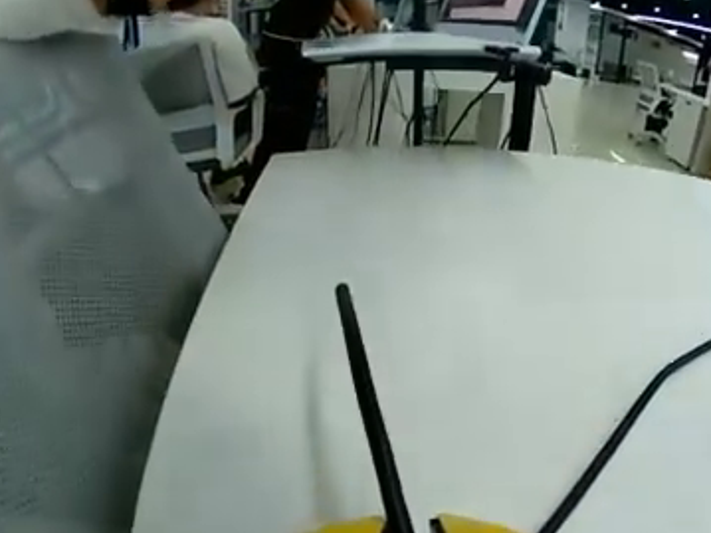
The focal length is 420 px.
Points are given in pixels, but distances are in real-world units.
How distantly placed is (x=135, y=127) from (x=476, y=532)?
333 mm

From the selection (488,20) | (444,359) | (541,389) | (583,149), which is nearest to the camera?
(541,389)

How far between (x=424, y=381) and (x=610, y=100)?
17.164 ft

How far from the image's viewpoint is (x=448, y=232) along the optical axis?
0.334m

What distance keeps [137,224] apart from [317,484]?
215mm

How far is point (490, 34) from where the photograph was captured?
46.6 cm

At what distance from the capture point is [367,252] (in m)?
0.313

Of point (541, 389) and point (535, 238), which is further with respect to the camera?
point (535, 238)

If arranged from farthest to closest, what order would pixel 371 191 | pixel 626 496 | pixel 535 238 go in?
1. pixel 371 191
2. pixel 535 238
3. pixel 626 496

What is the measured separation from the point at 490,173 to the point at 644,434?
1.148ft

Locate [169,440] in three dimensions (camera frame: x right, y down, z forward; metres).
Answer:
(-0.096, 0.081, 0.180)

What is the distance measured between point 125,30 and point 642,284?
2670 mm

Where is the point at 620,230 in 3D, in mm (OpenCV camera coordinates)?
(250, -43, 341)

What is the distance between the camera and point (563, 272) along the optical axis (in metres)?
0.283

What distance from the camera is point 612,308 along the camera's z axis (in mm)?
245

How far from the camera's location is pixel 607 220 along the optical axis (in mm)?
358

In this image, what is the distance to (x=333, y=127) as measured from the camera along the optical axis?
6.071ft

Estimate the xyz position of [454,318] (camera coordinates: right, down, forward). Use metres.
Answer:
(0.059, 0.031, 0.244)

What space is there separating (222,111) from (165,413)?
4.771ft

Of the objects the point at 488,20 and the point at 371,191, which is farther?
the point at 488,20

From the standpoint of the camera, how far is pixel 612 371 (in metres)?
0.197

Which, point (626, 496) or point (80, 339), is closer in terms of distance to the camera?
point (626, 496)

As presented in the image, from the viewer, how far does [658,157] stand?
122.45 inches
